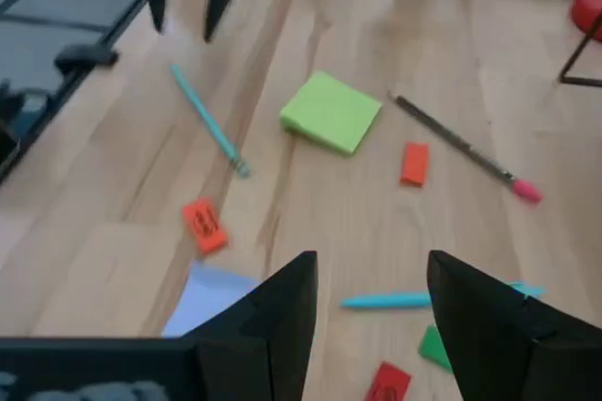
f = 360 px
Which direction, right or left, do you sweep the red eraser at column 416, row 159 to get it closer to the gripper, as the camera sees it?
(A) right
(B) left
(B) left
Which way should the camera pan to push the red eraser at column 416, row 159 further from the centre of the view, right or left?
(A) right
(B) left
(B) left
